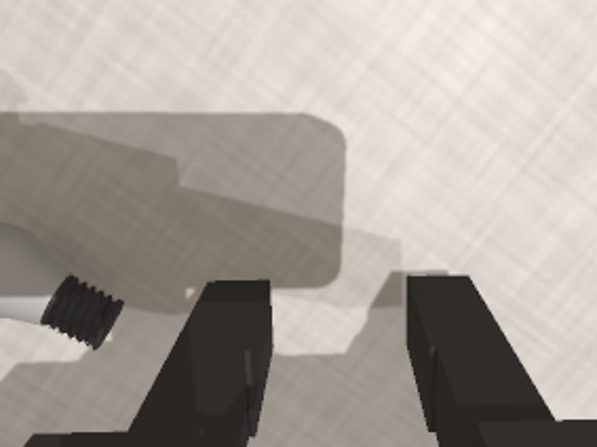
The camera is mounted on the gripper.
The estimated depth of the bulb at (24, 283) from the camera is 15 centimeters.
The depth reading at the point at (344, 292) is 17 centimeters.
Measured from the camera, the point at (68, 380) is 18 centimeters away.
